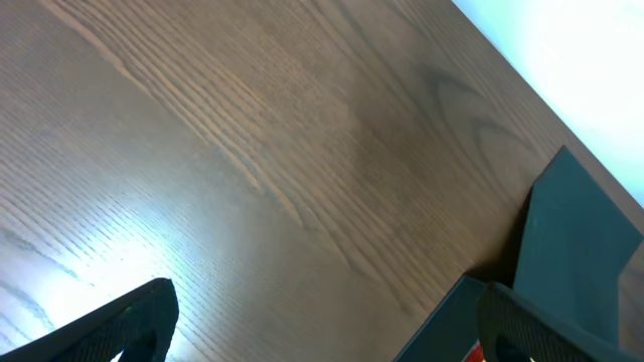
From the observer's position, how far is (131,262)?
0.349 meters

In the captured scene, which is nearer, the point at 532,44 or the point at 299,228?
the point at 299,228

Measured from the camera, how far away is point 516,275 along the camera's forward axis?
361 mm

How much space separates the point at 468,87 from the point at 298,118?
0.235 meters

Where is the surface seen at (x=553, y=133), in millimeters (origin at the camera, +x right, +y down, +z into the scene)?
(329, -69, 465)

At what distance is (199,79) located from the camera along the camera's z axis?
36.7cm

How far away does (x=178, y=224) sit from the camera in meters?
0.360

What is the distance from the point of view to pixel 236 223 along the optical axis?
0.372 m

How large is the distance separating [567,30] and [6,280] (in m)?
0.681

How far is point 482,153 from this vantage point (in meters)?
0.440

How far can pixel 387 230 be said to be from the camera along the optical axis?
0.410 m

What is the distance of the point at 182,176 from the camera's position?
36.1 cm

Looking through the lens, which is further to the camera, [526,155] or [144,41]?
[526,155]

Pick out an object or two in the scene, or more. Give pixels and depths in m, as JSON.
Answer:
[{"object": "container", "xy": [579, 241], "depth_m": 0.455}]

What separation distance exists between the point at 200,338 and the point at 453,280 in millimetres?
317

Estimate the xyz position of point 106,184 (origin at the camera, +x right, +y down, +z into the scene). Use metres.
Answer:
(-0.233, 0.003, 0.345)

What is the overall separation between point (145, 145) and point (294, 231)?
0.624 ft
